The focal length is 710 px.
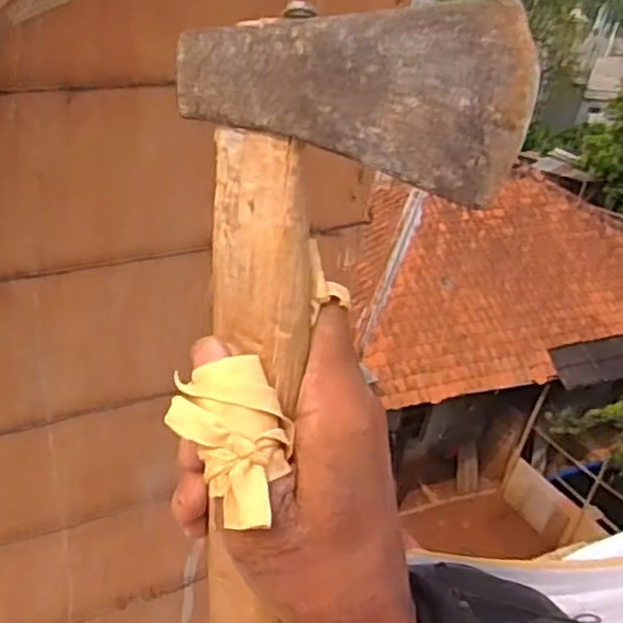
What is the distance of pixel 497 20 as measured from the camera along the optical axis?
0.206 metres

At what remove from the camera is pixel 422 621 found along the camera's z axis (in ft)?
0.928

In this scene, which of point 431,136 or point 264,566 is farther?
point 264,566

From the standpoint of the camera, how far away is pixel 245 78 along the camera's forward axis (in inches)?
9.34

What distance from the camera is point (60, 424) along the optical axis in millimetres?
530

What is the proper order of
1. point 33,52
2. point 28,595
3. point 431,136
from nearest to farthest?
point 431,136 < point 33,52 < point 28,595

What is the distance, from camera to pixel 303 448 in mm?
257

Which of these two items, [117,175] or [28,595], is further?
[28,595]

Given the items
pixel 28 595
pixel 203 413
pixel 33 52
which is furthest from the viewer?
pixel 28 595

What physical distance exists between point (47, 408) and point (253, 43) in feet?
1.203

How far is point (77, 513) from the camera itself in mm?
590

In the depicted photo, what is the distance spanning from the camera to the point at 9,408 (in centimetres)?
48.9

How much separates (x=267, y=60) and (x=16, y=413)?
36.5 centimetres

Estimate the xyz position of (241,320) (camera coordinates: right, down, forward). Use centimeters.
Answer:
(-2.6, 0.3, 26.0)

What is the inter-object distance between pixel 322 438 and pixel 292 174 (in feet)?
0.305

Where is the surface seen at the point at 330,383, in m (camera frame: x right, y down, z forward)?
(0.006, 0.026, 0.262)

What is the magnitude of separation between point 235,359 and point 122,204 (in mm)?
247

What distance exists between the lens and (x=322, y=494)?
0.252 m

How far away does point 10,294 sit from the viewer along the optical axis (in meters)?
0.449

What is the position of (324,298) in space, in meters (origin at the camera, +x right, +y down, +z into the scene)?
(0.004, -0.005, 0.276)

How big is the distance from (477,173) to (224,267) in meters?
0.093

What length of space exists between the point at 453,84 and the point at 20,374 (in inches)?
14.96
